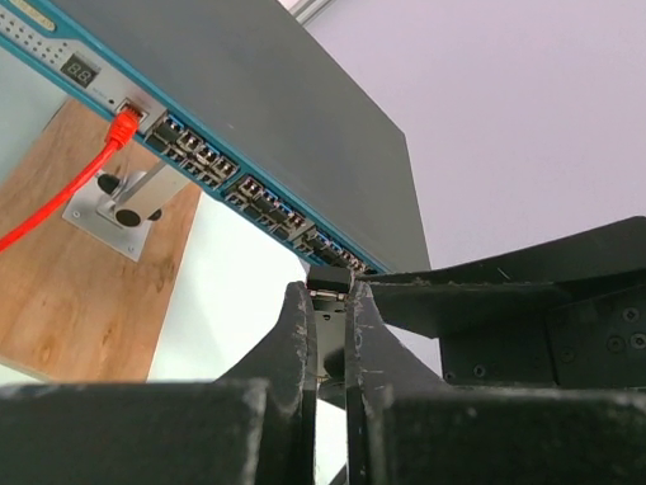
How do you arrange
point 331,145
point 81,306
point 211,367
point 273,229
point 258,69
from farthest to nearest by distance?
point 211,367
point 81,306
point 331,145
point 258,69
point 273,229

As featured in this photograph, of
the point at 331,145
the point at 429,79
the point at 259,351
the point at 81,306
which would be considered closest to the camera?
the point at 259,351

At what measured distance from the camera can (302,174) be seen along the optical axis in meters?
0.385

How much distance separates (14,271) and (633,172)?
0.770 meters

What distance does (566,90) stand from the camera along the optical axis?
0.711 metres

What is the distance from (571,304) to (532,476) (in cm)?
18.4

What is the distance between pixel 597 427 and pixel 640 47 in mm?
798

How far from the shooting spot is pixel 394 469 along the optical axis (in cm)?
3.3

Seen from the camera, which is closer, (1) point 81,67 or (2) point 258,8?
(1) point 81,67

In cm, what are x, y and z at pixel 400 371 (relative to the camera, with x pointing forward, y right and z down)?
(8.2, 1.3, 2.1)

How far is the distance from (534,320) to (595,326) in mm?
23

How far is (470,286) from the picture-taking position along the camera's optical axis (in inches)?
7.22

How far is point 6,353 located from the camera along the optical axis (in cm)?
44.6

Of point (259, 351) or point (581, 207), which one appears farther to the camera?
point (581, 207)

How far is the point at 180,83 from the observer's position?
0.318m

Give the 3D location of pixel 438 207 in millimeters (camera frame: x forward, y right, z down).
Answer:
(837, 197, -59)

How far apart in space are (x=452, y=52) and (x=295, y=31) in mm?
366

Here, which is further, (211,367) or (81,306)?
(211,367)

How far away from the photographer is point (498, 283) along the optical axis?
7.29 inches

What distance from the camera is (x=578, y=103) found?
704mm

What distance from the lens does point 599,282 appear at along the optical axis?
18.3 cm

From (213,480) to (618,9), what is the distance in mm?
828

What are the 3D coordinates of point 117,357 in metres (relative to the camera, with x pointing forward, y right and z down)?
(0.532, -0.218, 0.122)
